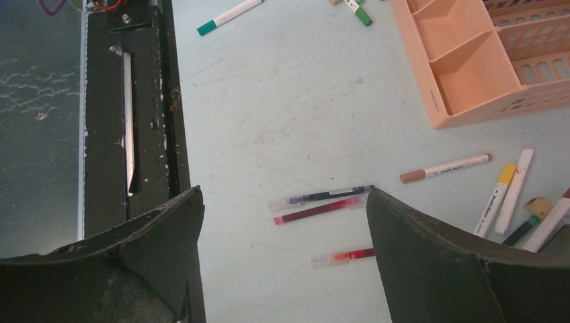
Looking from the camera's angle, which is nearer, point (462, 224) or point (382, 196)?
point (382, 196)

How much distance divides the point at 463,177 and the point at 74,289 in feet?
1.40

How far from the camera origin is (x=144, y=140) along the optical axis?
41.9 cm

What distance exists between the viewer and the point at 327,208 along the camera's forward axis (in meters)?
0.38

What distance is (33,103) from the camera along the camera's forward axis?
0.44 metres

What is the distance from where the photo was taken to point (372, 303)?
0.35m

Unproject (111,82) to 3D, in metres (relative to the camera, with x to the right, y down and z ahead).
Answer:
(-0.272, -0.123, 0.445)

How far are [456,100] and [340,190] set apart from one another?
215 mm

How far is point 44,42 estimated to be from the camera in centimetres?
47.4

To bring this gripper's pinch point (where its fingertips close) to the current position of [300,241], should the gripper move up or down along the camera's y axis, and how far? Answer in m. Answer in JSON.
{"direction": "down", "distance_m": 0.085}

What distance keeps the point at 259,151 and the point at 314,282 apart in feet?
0.61

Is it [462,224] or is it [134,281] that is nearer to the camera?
[134,281]

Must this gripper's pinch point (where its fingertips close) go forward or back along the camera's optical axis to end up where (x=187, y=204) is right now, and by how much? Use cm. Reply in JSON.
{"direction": "back", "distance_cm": 2.5}

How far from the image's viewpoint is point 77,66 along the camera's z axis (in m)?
0.46

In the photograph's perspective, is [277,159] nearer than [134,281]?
No

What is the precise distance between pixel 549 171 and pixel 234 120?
0.43m

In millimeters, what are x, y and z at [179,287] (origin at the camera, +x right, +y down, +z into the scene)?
(-43, 50, 115)

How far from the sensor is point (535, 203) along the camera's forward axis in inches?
14.14

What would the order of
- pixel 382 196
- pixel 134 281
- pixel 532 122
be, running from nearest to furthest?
pixel 134 281, pixel 382 196, pixel 532 122

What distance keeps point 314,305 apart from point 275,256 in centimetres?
7.4

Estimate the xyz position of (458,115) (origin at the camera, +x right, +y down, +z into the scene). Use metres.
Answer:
(0.215, -0.058, 0.363)

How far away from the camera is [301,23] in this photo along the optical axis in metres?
0.46

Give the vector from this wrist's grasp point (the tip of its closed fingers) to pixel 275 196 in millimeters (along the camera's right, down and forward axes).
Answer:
(-15, 30, 240)

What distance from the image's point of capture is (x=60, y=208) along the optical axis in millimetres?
394

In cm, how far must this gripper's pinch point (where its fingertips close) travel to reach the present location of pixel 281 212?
23.8

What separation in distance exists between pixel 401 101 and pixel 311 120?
134mm

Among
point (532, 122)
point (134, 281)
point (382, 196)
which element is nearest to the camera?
point (134, 281)
